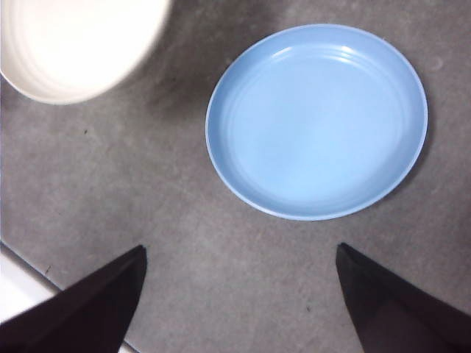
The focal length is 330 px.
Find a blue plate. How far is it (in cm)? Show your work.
Location: (318, 121)
Opposite edges: (205, 122), (427, 122)
Size in the image = 427 - 205 = 222 px
Physical size ~ 19.8 cm
Depth = focal length * physical size / size in the image = 330 * 19.8 / 222 = 29.4 cm
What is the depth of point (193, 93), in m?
0.374
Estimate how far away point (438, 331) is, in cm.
7.0
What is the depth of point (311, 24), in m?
0.368
